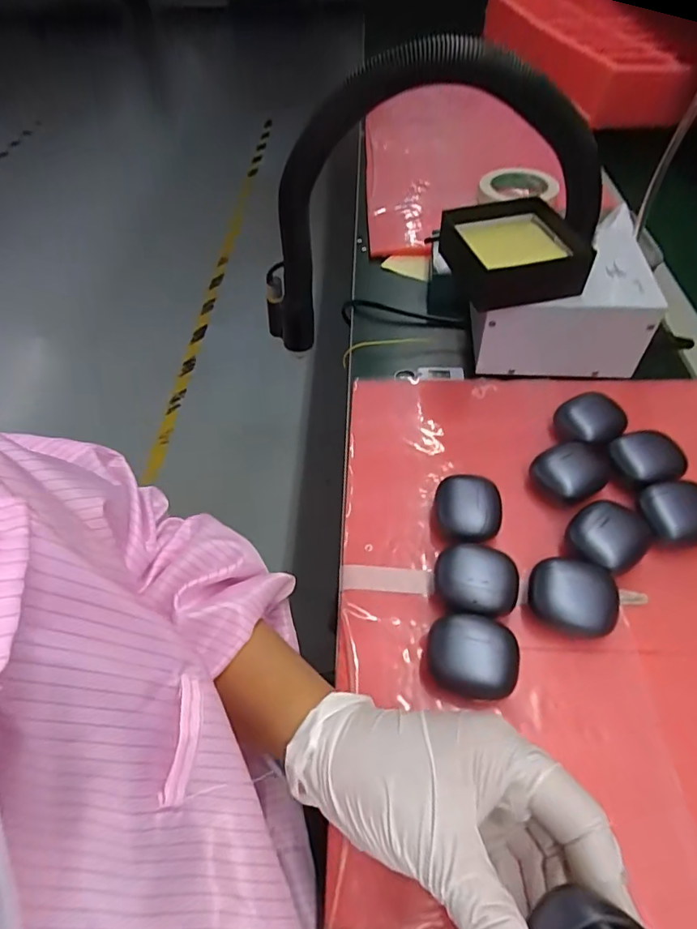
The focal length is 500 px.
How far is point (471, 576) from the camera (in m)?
0.340
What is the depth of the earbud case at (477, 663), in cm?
32.2
